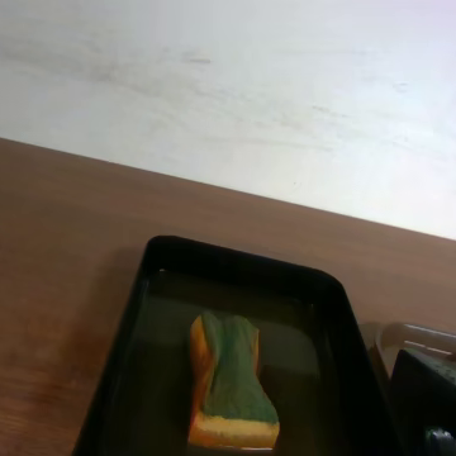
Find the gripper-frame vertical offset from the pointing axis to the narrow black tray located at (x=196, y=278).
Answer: 14.9 centimeters down.
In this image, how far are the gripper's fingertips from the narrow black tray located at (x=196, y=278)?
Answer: 31.0 centimeters.
